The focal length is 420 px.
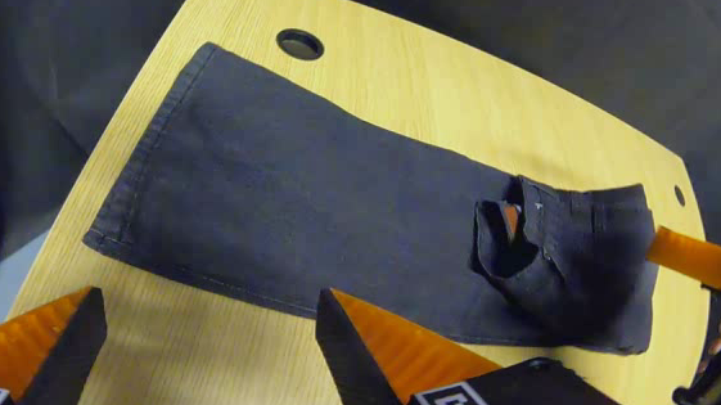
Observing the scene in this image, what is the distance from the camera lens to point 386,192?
319mm

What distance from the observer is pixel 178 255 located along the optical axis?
232 millimetres

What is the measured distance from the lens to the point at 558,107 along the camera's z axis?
1.698 ft

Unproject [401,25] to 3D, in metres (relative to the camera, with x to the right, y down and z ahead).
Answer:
(0.063, -0.234, 0.456)

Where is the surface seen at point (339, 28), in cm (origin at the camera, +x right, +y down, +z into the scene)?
(-1.3, -21.0, 41.1)

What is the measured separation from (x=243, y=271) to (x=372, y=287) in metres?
0.087

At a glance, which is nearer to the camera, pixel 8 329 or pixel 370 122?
pixel 8 329

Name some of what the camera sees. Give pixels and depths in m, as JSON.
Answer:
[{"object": "jeans", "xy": [315, 197], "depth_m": 0.289}]

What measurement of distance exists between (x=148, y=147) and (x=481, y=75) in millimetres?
399

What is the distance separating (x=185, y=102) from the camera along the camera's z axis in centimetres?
27.5

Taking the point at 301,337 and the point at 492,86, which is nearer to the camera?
the point at 301,337

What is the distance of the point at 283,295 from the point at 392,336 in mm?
136

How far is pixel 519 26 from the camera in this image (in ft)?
1.423

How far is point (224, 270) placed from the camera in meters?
0.241

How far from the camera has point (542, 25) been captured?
431 mm

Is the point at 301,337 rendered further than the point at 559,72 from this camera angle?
No

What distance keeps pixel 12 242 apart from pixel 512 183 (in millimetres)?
734

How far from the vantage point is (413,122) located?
1.261ft
